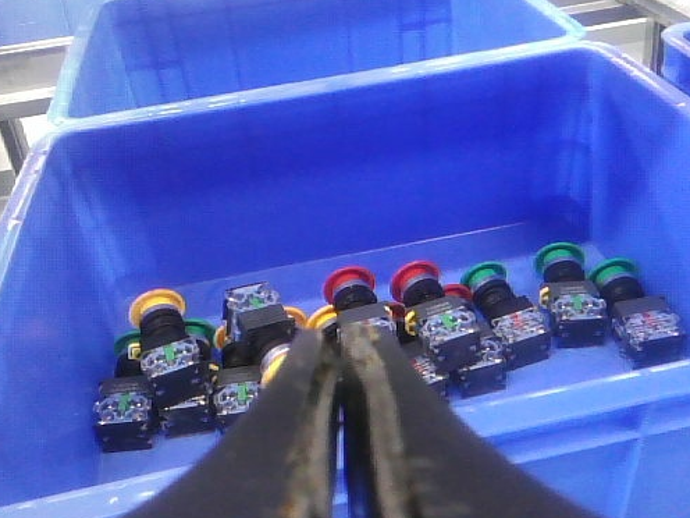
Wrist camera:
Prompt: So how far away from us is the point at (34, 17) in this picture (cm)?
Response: The depth is 139.5 cm.

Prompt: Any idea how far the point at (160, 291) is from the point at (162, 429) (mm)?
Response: Roughly 92 mm.

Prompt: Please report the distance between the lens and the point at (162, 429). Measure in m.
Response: About 0.455 m.

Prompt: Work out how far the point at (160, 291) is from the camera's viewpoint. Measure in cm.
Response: The camera is 47.7 cm from the point at (160, 291).

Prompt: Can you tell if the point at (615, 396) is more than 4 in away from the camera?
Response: yes

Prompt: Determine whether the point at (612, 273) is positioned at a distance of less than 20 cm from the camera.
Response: no

